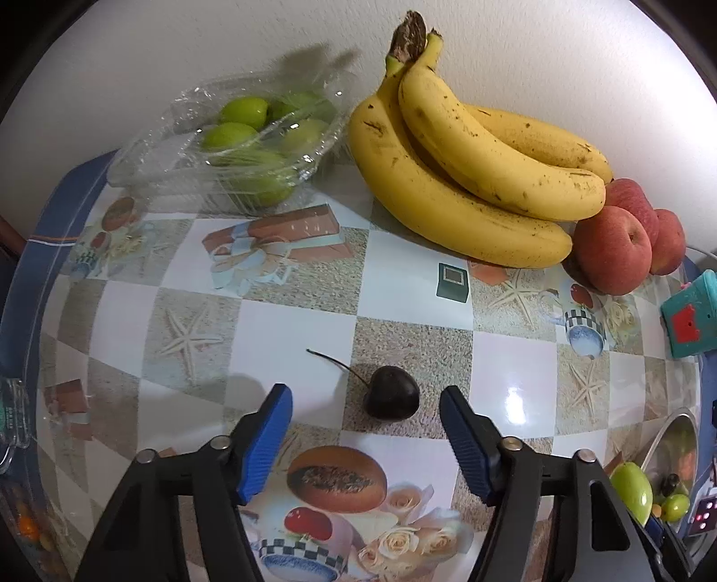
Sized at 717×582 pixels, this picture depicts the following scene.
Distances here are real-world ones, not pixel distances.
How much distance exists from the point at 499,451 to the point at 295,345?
109 millimetres

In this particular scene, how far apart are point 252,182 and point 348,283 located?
8.6 cm

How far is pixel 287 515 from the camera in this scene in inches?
4.54

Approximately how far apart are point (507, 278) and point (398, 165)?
0.325ft

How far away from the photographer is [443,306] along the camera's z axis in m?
0.15

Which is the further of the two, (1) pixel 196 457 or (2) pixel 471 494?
(2) pixel 471 494

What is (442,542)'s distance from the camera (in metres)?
0.11

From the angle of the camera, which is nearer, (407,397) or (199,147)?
(407,397)

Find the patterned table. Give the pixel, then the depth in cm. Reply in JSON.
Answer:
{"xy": [291, 323], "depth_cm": 14.5}

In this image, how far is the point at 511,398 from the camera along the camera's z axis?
13.6 centimetres

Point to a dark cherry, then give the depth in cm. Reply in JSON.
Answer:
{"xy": [391, 393], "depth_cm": 11.8}

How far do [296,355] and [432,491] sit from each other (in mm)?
104

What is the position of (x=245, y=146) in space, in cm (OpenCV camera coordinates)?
(-6.9, -9.9, 12.9)

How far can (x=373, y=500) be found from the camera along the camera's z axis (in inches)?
4.75

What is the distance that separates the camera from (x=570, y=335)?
0.15m

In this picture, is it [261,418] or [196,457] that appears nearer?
[196,457]

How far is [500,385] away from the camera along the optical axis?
138mm

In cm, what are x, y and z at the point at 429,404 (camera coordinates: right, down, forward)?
(3.5, 4.7, 13.5)

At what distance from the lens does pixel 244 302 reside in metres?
0.15
